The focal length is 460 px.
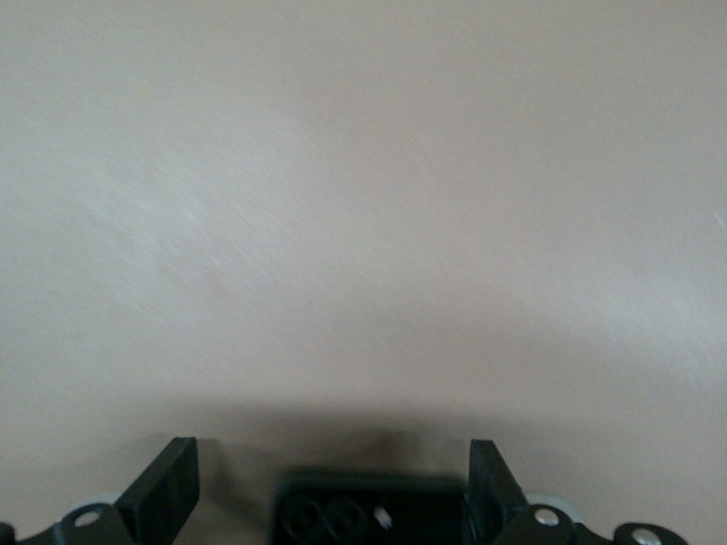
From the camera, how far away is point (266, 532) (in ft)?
0.494

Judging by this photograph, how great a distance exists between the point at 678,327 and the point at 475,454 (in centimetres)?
10.4

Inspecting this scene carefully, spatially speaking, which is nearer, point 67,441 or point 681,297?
point 67,441

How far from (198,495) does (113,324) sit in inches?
2.50

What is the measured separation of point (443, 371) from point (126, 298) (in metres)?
0.112

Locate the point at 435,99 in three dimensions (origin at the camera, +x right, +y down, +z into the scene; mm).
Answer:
(28, -66, 176)

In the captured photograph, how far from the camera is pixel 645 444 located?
17.1cm

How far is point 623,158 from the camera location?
0.184 m

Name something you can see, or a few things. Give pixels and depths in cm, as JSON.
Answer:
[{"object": "small black phone", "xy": [371, 524], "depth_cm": 14.6}]

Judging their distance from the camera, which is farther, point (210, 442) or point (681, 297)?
point (681, 297)

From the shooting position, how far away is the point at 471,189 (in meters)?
0.174

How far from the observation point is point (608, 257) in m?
0.178

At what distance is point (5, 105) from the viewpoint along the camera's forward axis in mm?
157

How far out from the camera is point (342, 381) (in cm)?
16.0

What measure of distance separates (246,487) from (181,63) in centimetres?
15.1

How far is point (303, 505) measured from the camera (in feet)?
0.477

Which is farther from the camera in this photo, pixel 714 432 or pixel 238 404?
pixel 714 432

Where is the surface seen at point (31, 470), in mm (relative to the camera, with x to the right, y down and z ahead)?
(-106, 63, 145)
